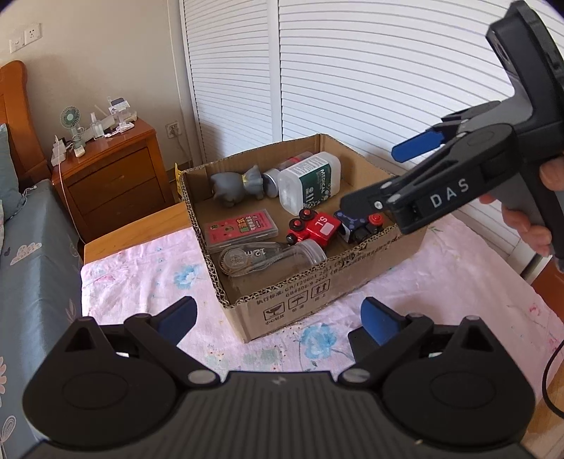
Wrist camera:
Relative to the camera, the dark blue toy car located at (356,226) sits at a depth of 29.9 cm.
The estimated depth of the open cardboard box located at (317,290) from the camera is 23.8 cm.
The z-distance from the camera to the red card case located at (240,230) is 32.1 cm.
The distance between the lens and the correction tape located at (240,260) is 28.9 cm.
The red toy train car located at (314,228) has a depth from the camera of 29.8 cm.
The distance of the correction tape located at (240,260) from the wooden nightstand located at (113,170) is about 88.9 cm.
